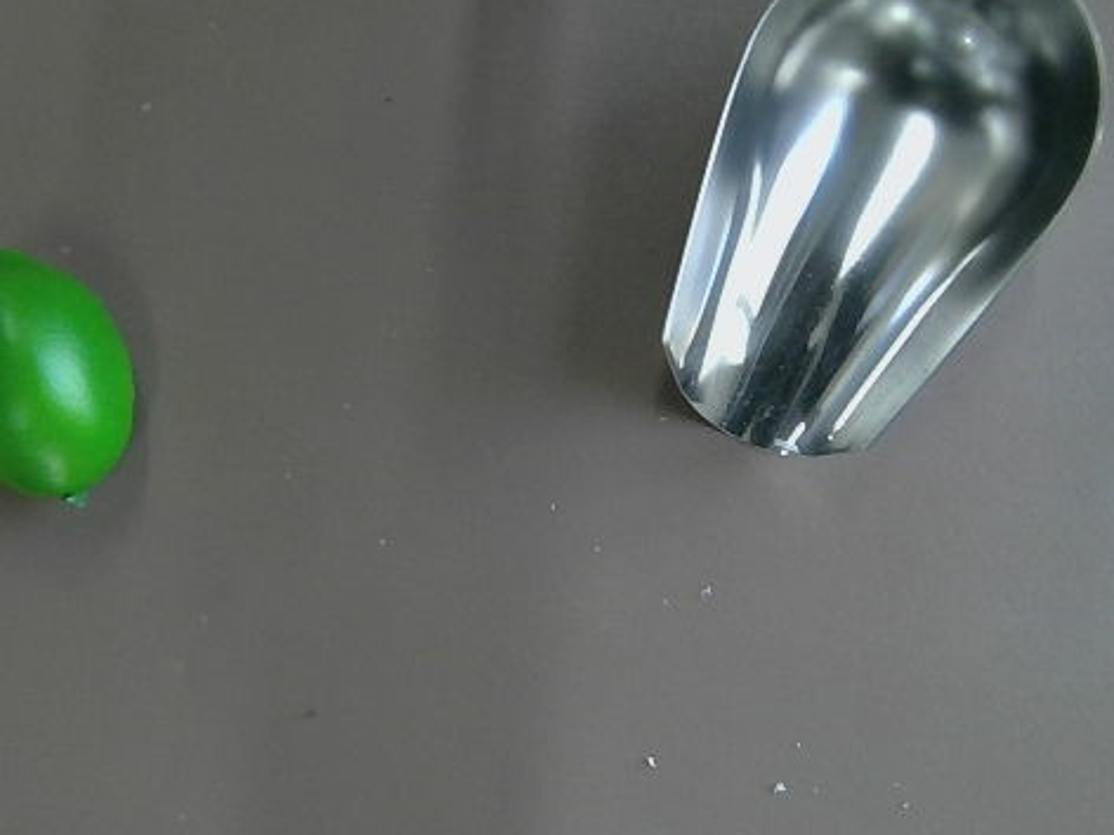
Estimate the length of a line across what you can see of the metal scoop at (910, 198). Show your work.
Physical size ~ 9.2 cm
Edge pixels: (725, 107), (1023, 255)
Size in pixels = sqrt((1023 - 725)**2 + (255 - 107)**2) = 333 px
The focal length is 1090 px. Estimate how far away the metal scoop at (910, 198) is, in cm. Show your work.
Depth = focal length * physical size / size in pixels = 1090 * 9.2 / 333 = 30.1 cm
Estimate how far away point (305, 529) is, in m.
0.341
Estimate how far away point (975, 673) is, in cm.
32.8
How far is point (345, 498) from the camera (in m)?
0.340
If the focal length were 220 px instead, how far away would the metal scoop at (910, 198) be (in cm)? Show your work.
Depth = focal length * physical size / size in pixels = 220 * 9.2 / 333 = 6.1 cm
